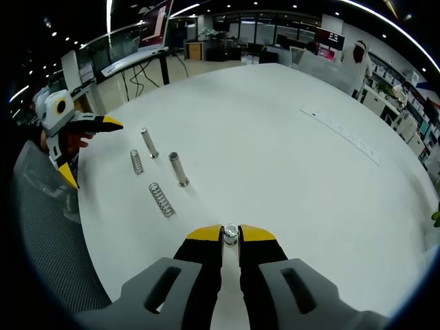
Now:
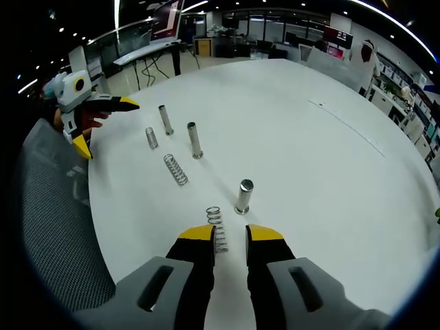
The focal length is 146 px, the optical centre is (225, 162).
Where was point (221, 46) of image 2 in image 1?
[212, 49]
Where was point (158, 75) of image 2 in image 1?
[147, 84]
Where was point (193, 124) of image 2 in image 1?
[175, 154]
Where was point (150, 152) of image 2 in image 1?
[135, 178]
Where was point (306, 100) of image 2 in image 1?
[298, 109]
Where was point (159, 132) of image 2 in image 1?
[145, 154]
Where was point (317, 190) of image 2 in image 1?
[309, 215]
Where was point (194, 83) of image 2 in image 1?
[181, 94]
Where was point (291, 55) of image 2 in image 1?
[282, 58]
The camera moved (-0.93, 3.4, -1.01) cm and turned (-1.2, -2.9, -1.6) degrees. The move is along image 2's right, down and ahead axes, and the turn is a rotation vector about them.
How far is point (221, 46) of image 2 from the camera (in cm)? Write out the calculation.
Match in image 1: (212, 49)
Lens distortion: too large to triangulate
Estimated depth ≈ 350.5 cm
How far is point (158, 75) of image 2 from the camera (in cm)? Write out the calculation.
Match in image 1: (147, 84)
Lens distortion: too large to triangulate
Estimated depth ≈ 220.3 cm
